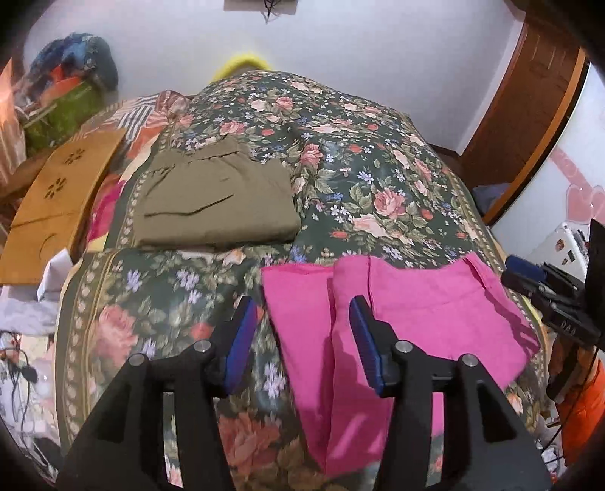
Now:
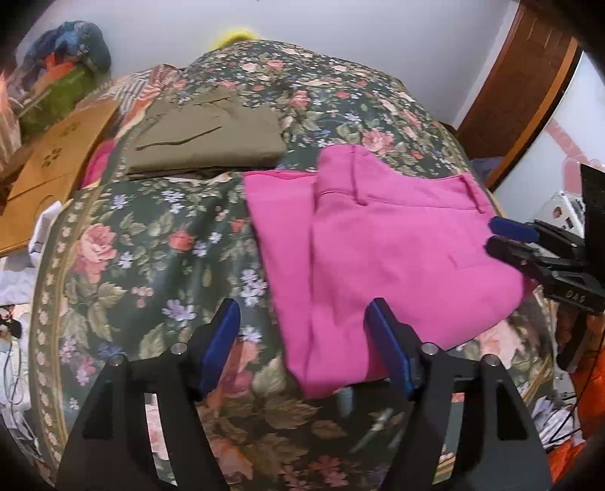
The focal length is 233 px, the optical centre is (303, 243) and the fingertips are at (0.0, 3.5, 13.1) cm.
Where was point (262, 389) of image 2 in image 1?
[284, 463]
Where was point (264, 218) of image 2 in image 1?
[283, 316]
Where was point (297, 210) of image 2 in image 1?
[314, 307]
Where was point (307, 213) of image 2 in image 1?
[324, 313]
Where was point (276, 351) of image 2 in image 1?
[296, 433]
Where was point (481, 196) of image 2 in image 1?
[486, 273]
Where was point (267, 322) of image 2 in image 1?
[287, 411]
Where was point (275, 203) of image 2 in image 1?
[293, 299]
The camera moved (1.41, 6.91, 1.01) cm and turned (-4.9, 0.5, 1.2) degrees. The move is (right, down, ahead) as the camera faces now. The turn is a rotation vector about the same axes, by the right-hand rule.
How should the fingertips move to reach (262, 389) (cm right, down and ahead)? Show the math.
Same point in image 1: (284, 463)
Lens distortion: too large to triangulate
Depth by eye ~ 12.3 cm
Right of the camera ~ -2.6 cm
Down from the camera ~ 9.1 cm
Offset = (right, down, depth) - fingertips = (-2.6, 9.1, 12.3) - (0.0, 3.5, 13.1) = (-2.6, 5.6, -0.8) cm
Between the fingers? no
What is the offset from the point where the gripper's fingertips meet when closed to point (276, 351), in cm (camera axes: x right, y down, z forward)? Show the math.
Same point in image 1: (296, 433)
Lens distortion: too large to triangulate
Depth by eye ~ 14.2 cm
Right of the camera ~ -1.8 cm
Down from the camera ~ 7.1 cm
Offset = (right, down, depth) - fingertips = (-1.8, 7.1, 14.2) - (0.0, 3.5, 13.1) = (-1.8, 3.6, 1.1) cm
Between the fingers? no
